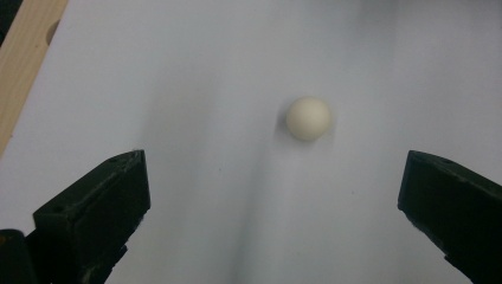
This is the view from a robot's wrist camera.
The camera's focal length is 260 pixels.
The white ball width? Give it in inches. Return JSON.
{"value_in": 1.5}

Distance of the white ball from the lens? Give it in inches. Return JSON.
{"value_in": 8.7}

